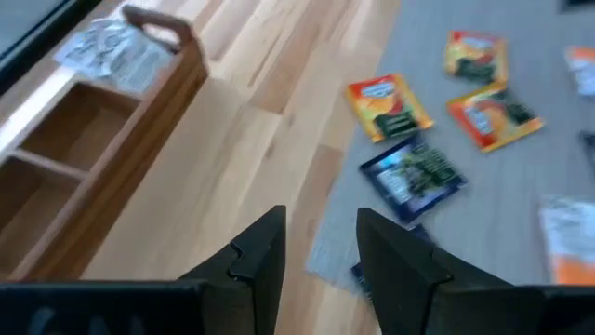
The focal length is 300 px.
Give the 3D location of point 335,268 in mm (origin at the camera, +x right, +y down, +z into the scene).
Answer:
(28, 77, 237)

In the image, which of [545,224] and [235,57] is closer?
[545,224]

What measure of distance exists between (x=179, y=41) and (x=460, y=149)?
0.287 m

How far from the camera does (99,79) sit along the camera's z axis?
252 millimetres

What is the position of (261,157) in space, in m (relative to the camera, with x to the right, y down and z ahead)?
(-0.035, -0.012, 0.281)

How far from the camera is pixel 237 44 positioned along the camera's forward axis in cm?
35.1

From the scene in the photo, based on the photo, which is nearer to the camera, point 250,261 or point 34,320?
point 34,320

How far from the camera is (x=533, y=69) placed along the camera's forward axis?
0.354 meters

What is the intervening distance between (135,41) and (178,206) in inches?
5.74

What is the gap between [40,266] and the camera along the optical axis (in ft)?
0.624

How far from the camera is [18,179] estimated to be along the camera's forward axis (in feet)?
0.751

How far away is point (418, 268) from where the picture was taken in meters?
0.064

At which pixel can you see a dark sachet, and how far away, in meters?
[412, 175], 0.275 meters

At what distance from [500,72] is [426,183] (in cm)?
19.1

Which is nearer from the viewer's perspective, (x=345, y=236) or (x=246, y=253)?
(x=246, y=253)

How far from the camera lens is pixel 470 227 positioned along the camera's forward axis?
0.835ft

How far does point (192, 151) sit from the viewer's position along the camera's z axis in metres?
0.282

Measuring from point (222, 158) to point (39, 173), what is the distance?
14.4 cm
